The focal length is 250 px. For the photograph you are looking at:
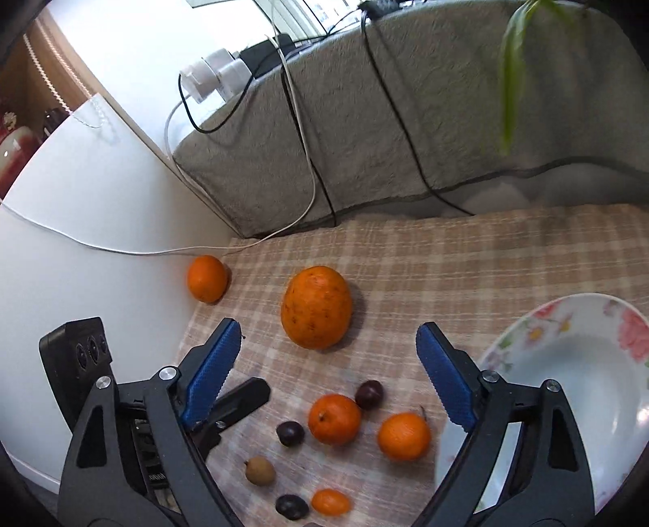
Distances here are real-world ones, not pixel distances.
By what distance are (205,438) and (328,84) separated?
0.858 feet

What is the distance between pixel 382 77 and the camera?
157 millimetres

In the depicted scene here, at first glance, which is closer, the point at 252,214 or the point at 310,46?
the point at 310,46

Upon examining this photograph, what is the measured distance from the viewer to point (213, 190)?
1.171ft

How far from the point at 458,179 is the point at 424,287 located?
0.367 ft

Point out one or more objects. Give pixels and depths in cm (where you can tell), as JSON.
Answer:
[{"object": "table", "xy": [467, 260], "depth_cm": 19.5}, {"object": "flowered plate", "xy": [568, 365]}, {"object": "brown fruit", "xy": [260, 470]}, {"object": "large orange", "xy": [316, 306], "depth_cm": 18.3}, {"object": "kumquat", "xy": [331, 501]}]

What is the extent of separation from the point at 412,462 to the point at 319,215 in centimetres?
29.6

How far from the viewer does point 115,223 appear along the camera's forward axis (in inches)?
10.56

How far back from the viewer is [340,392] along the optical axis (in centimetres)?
18.6

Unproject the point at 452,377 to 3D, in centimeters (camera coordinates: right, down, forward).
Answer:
(4.4, 4.3, 7.2)

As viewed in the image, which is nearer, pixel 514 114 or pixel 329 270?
pixel 514 114

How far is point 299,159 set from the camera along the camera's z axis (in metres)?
0.260

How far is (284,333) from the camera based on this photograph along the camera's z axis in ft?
0.834

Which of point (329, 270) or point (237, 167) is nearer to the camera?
point (329, 270)

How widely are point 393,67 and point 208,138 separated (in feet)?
0.755

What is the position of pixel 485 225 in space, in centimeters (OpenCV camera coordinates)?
(15.2, -2.9, 20.3)

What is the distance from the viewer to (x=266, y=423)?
196mm

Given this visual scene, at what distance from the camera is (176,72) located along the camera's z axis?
307mm
